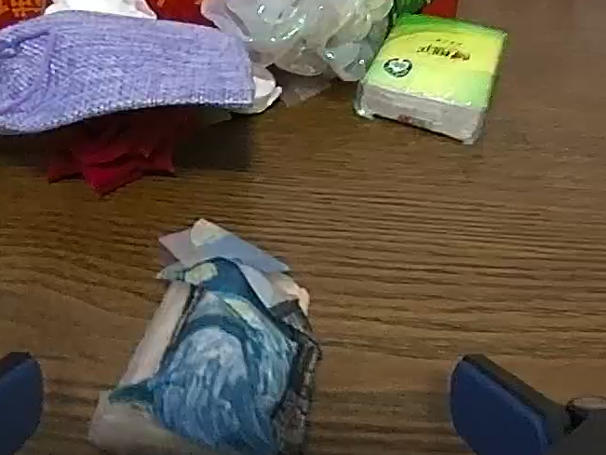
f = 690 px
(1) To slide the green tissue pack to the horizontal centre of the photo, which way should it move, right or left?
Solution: left
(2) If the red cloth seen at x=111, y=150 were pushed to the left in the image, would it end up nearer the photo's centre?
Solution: no
